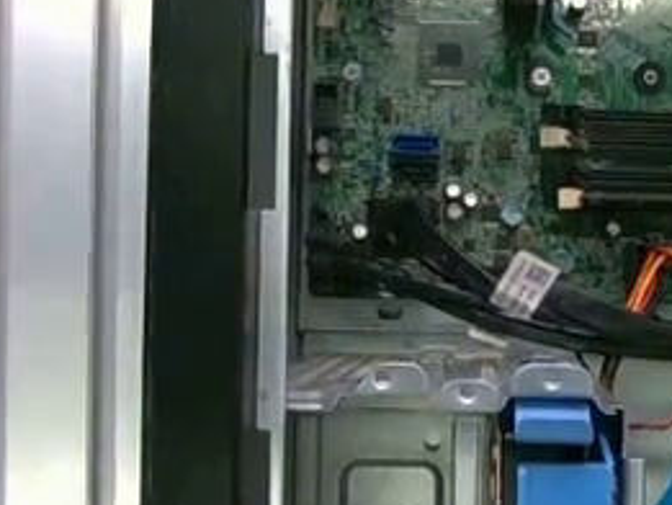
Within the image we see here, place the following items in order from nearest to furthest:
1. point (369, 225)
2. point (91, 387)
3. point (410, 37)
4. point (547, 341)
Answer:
1. point (547, 341)
2. point (369, 225)
3. point (410, 37)
4. point (91, 387)

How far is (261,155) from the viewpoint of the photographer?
21.2 centimetres

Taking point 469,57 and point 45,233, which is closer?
point 469,57

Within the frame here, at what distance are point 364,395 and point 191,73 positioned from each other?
0.075 metres

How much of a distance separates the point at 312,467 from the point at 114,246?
4.29 inches

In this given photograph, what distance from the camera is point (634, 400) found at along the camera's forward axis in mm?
306

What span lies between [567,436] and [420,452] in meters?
0.166

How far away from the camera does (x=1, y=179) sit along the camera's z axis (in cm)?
40.1

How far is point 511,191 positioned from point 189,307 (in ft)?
0.572

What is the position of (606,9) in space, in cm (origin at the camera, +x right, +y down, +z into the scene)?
(9.5, -8.6, 35.2)

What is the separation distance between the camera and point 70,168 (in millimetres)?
397

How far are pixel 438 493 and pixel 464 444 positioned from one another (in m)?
0.160

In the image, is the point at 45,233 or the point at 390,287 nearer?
the point at 390,287

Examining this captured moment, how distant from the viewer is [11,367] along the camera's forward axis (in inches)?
15.65

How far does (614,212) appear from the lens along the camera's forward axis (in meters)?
0.346

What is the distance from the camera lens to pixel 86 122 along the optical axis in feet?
1.303

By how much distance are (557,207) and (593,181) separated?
17mm

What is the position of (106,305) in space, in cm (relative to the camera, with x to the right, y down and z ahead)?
(-8.2, 1.9, 39.3)

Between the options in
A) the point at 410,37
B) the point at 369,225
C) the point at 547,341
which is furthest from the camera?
the point at 410,37

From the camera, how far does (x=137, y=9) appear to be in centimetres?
39.6

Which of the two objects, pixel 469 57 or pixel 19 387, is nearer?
pixel 469 57

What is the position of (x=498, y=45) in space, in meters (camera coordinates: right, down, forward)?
(0.057, -0.073, 0.357)

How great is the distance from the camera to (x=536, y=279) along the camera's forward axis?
28.2cm
